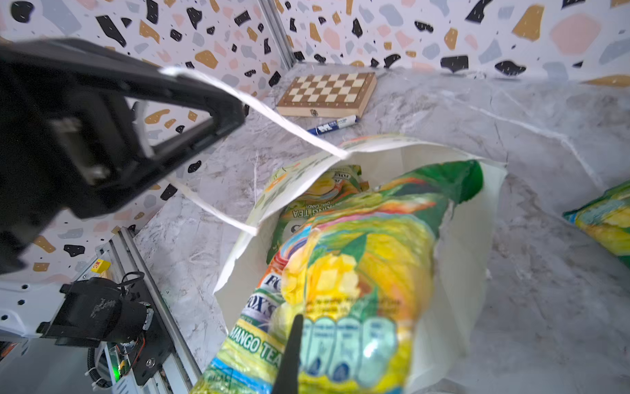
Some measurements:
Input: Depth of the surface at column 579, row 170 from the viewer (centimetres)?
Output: 33.0
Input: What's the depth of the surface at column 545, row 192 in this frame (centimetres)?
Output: 32.8
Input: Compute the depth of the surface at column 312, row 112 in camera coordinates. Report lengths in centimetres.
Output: 57.6
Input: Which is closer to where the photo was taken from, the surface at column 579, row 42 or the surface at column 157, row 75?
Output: surface at column 157, row 75
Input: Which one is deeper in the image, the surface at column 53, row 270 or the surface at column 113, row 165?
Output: surface at column 53, row 270
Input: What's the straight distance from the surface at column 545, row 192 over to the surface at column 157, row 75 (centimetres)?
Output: 45.2
